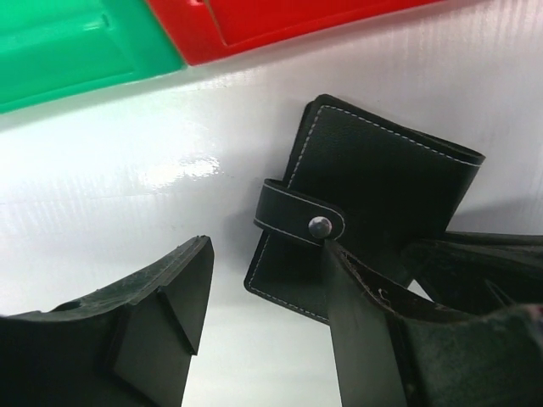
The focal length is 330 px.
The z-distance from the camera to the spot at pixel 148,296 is 8.1 cm.
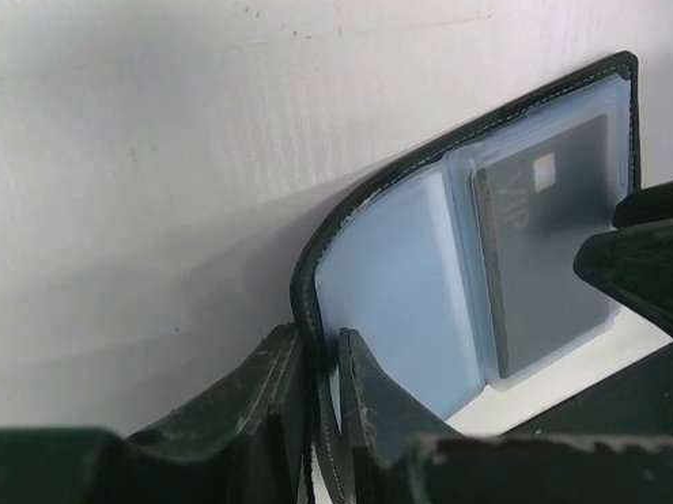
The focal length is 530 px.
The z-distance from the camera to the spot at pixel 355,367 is 10.5 cm.
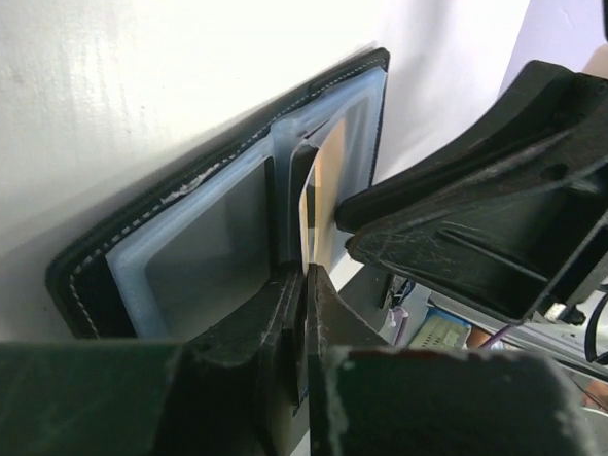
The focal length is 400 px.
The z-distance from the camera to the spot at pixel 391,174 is 26.9 cm.
